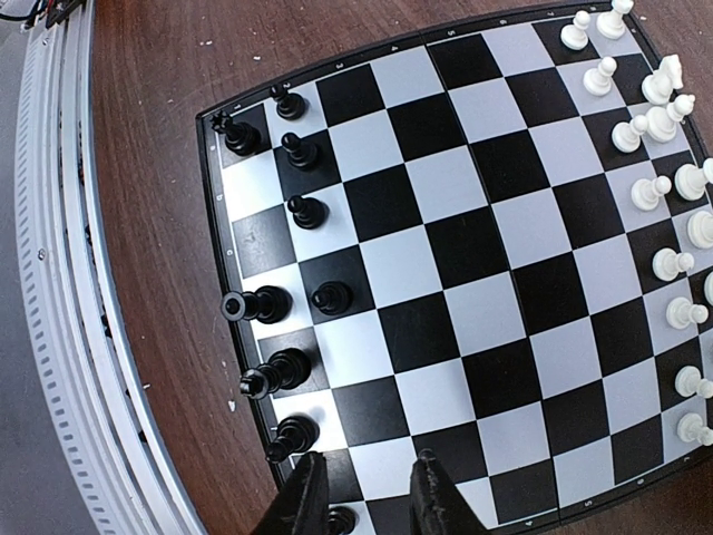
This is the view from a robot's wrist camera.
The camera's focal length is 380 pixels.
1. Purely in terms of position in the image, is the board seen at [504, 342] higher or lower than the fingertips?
higher
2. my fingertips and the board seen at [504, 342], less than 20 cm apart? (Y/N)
Y
